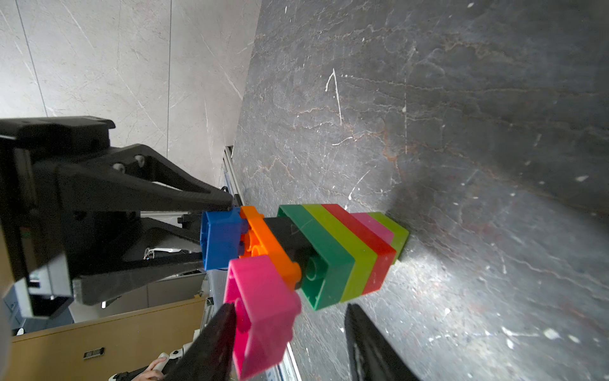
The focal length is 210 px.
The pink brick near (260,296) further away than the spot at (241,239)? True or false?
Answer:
false
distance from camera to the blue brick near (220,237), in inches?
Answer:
approximately 5.1 inches
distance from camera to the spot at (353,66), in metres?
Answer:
approximately 0.232 metres
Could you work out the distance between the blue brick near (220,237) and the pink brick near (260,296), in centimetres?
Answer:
approximately 5.7 centimetres
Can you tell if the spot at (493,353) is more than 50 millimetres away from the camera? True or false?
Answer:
true
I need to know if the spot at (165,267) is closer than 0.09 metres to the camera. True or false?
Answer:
false
